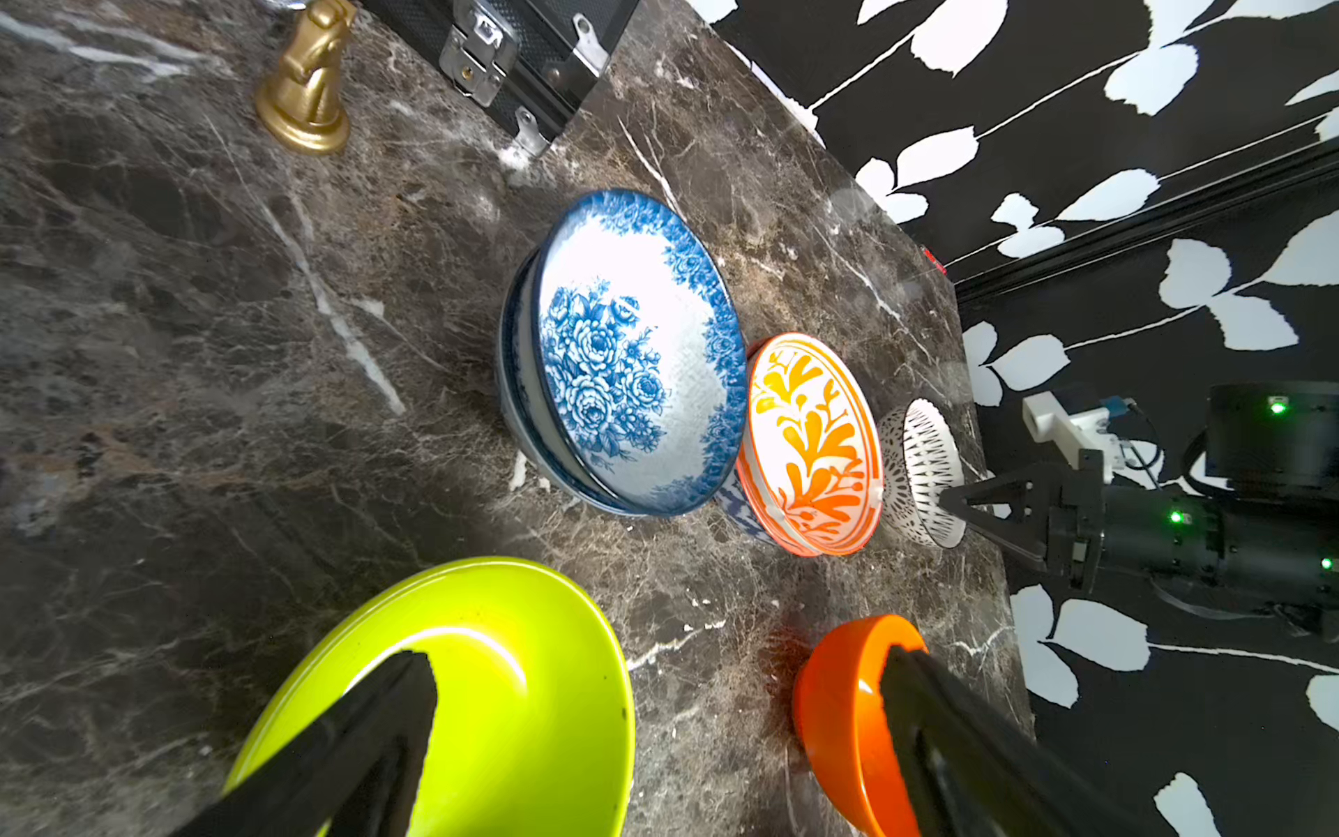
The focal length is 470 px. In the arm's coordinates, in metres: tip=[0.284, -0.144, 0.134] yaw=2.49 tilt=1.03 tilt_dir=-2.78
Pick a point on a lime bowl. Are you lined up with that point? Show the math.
Lime bowl: at (551, 726)
Spot straight below the gripper: (466, 635)
Error right in the image ≈ 0.035 m
Error up in the image ≈ -0.031 m
Image right, in the arm's axes = (cos(yaw), sin(yaw)) = (cos(2.49), sin(2.49)) = (-0.795, 0.606)
Image up, in the arm's axes = (-sin(yaw), cos(yaw)) = (-0.606, -0.795)
Move = error right × image right + error up × image up = 0.035 × (-0.795, 0.606) + (-0.031) × (-0.606, -0.795) = (-0.009, 0.046) m
Target = tip + move = (0.284, -0.144) + (-0.009, 0.046) = (0.275, -0.098) m
Distance to move = √((-0.009)² + 0.046²) = 0.047 m
Lined up (within 0.02 m)? 0.047 ≥ 0.02, so no
